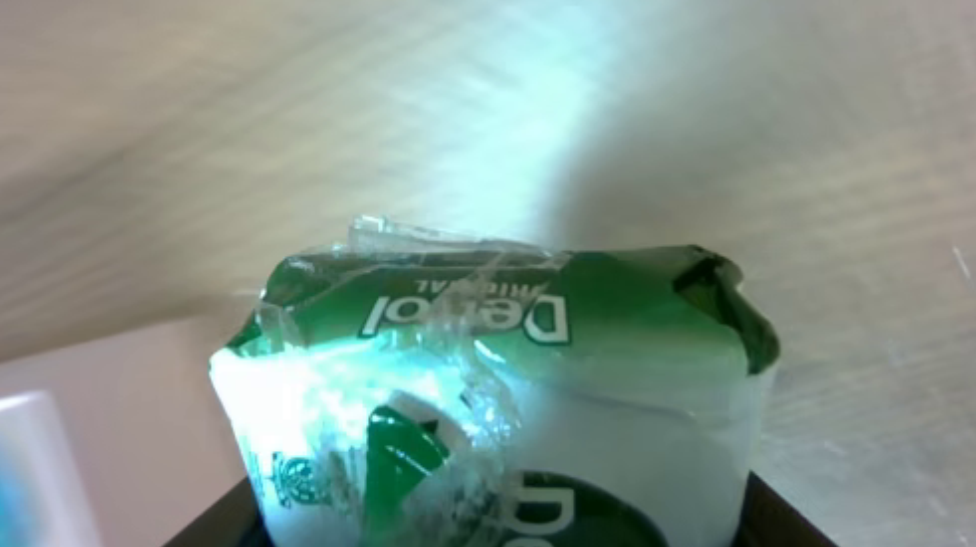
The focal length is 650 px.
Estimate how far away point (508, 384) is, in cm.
5.8
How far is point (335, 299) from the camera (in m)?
0.068
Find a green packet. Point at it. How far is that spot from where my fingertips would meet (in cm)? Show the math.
Where the fingertips would meet: at (498, 471), depth ≈ 9.5 cm
Green packet: at (490, 394), depth ≈ 5.9 cm
Forward = object depth - fingertip depth = 5.9 - 9.5 = -3.6 cm
Right of the fingertips ≈ -0.1 cm
Down from the fingertips ≈ -2.0 cm
Straight-line distance = √(forward² + right² + down²) = √((-3.6)² + (-0.1)² + (-2.0)²) = 4.1 cm
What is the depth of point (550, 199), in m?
0.265
